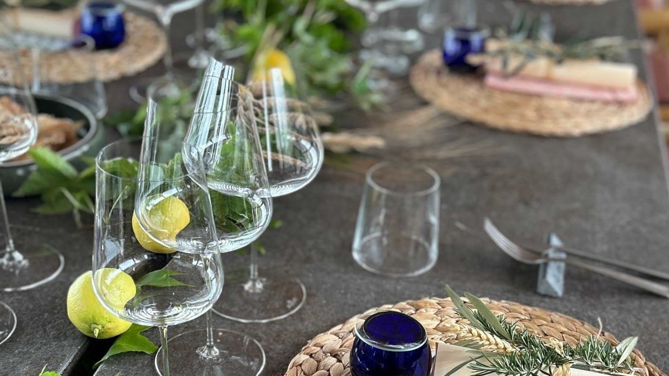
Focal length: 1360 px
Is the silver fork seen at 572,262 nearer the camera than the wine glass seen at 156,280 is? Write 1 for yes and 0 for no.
0

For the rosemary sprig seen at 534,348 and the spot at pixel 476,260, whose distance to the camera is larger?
spot at pixel 476,260

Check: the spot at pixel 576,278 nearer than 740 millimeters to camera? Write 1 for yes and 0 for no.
0

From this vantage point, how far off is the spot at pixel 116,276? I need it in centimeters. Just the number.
96.8

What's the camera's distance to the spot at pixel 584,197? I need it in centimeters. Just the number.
143.3

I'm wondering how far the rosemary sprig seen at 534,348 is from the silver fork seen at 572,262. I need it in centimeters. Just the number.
23.4

